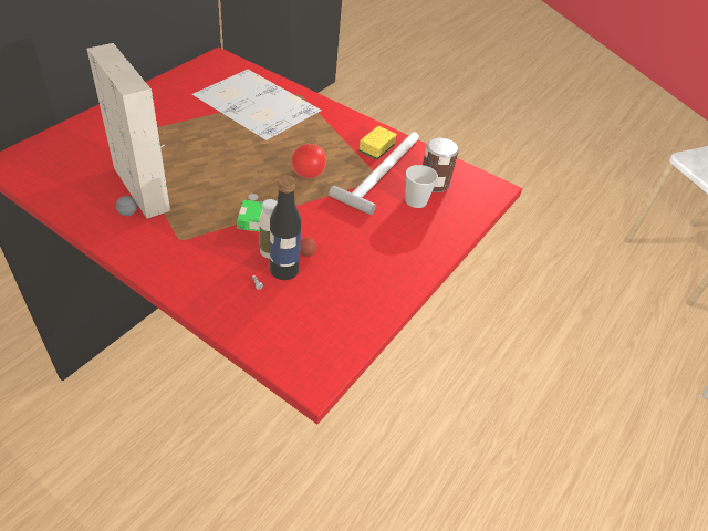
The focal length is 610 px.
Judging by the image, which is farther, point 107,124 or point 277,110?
point 277,110

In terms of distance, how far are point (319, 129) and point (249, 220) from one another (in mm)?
423

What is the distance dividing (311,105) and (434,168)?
45.8 centimetres

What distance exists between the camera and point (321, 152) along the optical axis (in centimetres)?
142.2

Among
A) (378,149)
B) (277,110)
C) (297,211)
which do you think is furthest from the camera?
(277,110)

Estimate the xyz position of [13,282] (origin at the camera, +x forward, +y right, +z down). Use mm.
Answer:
(2283, -1307, 66)

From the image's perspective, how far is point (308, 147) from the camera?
1.414m

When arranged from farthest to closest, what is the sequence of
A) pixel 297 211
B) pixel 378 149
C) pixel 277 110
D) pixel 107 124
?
pixel 277 110
pixel 378 149
pixel 107 124
pixel 297 211

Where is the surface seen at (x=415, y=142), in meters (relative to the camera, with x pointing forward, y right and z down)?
(1.586, 0.157, -0.318)

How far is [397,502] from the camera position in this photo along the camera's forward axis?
6.078ft

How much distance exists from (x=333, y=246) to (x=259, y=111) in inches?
21.43

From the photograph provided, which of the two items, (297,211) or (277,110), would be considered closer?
(297,211)

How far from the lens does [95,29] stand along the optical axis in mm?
1480

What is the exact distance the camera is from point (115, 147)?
1.315m

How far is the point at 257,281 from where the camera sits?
1201 mm

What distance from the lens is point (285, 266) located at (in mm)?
1196

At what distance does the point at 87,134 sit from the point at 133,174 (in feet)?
1.128

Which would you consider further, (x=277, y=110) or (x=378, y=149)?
(x=277, y=110)

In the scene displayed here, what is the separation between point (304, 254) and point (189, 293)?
0.807 feet

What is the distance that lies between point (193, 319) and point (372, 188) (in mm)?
550

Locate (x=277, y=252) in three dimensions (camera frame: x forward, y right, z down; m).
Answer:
(1.174, -0.149, -0.025)

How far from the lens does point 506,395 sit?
2.160 m

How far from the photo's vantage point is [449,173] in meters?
1.431
